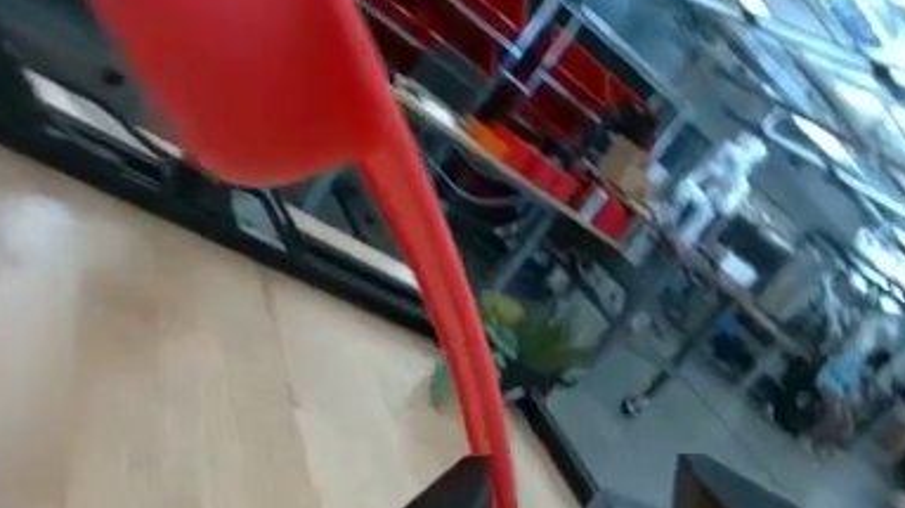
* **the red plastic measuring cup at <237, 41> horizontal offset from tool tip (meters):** 0.048 left
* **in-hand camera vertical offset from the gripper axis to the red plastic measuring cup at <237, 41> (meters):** 0.059 up
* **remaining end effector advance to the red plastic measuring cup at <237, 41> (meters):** 0.018
